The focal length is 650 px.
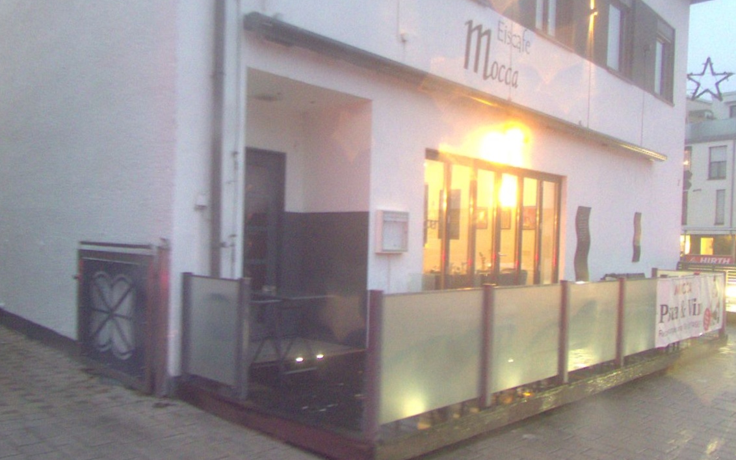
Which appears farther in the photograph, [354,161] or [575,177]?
[575,177]

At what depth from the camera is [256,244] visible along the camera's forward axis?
28.8 feet

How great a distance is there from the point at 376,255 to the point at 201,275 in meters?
2.53

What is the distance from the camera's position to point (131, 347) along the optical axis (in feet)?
19.6

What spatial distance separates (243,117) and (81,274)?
248 centimetres

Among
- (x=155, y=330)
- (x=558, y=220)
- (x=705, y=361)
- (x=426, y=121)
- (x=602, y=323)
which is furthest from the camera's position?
(x=558, y=220)

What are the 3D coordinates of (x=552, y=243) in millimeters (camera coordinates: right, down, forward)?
(3166, 232, 11969)

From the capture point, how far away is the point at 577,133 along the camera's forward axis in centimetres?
1185

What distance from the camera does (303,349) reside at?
7.13 metres

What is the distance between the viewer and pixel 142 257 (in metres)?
5.69

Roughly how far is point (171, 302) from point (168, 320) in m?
0.15

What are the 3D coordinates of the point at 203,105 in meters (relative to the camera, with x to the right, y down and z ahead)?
(-1.47, -1.07, 5.62)

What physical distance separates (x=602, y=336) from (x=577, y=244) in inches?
204

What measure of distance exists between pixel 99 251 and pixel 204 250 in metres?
1.62

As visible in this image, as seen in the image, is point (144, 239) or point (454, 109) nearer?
point (144, 239)

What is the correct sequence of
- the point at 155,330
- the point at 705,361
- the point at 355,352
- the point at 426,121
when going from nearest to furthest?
the point at 155,330, the point at 355,352, the point at 426,121, the point at 705,361

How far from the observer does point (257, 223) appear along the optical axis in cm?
764

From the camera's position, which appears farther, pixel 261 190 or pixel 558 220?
pixel 558 220

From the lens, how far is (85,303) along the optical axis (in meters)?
6.49

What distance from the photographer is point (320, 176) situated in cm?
804

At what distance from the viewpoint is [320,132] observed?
317 inches

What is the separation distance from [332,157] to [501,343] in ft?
11.3

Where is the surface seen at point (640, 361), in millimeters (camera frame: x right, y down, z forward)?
(2883, 1368, 7462)
